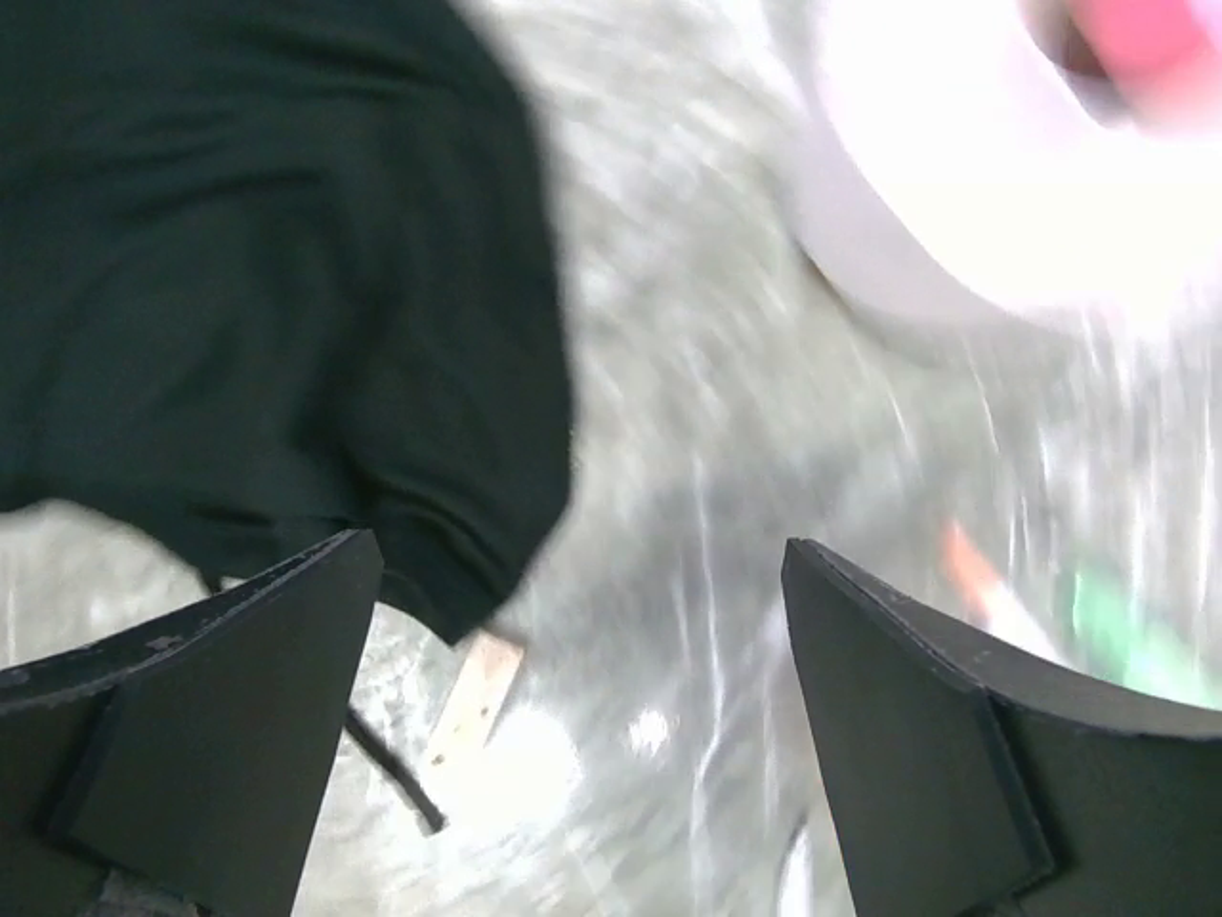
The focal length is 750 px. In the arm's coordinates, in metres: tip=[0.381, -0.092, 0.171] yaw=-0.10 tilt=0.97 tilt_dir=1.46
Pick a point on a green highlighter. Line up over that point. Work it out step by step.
Green highlighter: pixel (1127, 648)
Where the gripper would land: (586, 540)
Offset right in the picture ≈ 0.218 m
Offset up in the picture ≈ -0.039 m
Picture right, in the arm's axes = (cos(yaw), sin(yaw)) = (cos(-0.10), sin(-0.10)) = (0.995, -0.100)
Picture up, in the arm's axes = (-sin(yaw), cos(yaw)) = (0.100, 0.995)
Move = offset right · picture right + offset up · picture up = 0.218 · (0.995, -0.100) + (-0.039) · (0.100, 0.995) = (0.213, -0.061) m
New position = tip + move = (0.381, -0.092) + (0.213, -0.061) = (0.594, -0.153) m
Length of the move = √(0.213² + (-0.061)²) = 0.222 m
Lined up before moving (within 0.02 m)? 0.222 ≥ 0.02, so no
